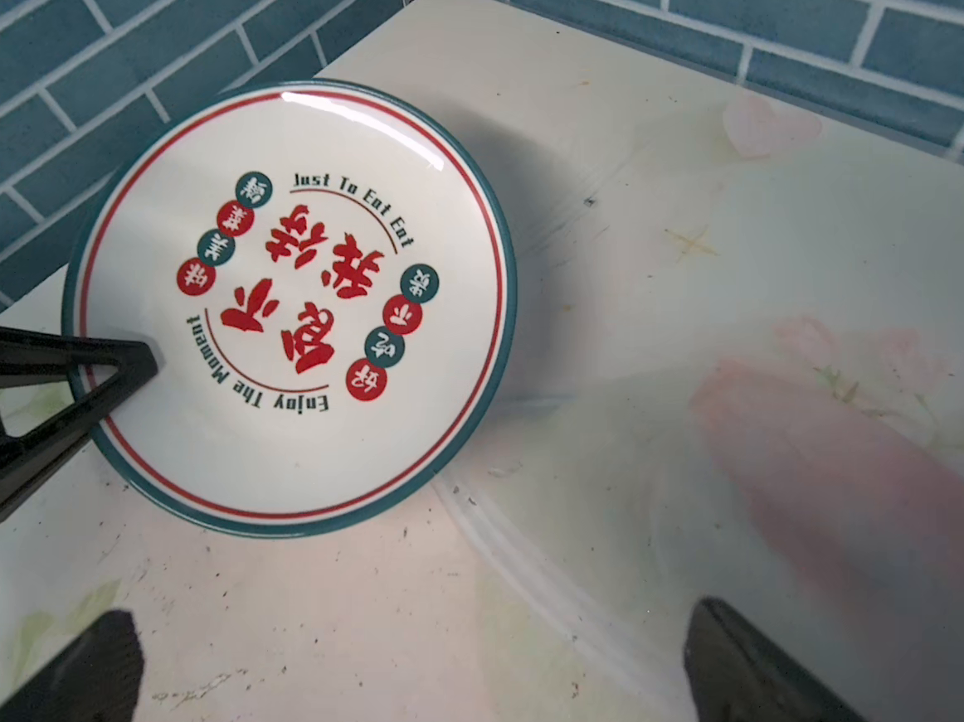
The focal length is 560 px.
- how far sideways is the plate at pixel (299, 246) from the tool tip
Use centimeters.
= left by 4.7
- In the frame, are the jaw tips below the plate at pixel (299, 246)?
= yes
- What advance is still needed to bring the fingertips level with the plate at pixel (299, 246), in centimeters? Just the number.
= 19.4
